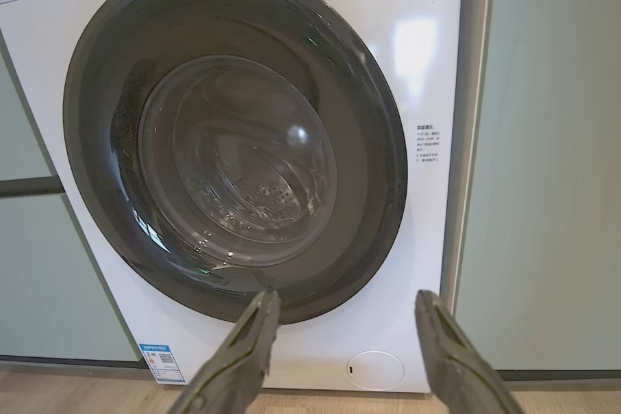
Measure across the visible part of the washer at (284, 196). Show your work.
Physical span ~ 59.3 cm
Edges: (68, 196), (446, 196)
Span in the image = 446 - 68 = 378 px
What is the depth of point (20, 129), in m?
0.500
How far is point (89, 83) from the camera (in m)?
0.423
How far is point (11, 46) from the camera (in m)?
0.439
